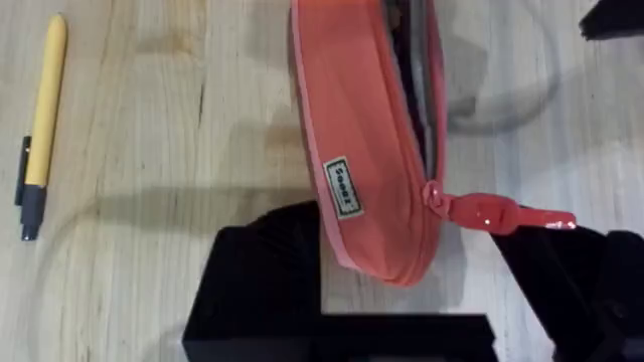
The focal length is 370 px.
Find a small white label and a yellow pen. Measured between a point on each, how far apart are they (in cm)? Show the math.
Small white label: pixel (336, 167), depth ≈ 21.4 cm
Yellow pen: pixel (36, 144), depth ≈ 22.6 cm
Gap across the image ≈ 18.5 cm
Depth gap = 22.6 - 21.4 = 1.2 cm
Total distance = sqrt(gap across the image^2 + depth gap^2) = sqrt(18.5^2 + 1.2^2) = 18.5 cm
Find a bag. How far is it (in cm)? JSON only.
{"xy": [369, 66], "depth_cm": 20.5}
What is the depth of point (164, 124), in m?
0.249
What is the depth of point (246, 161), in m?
0.256
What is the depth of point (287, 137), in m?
0.264
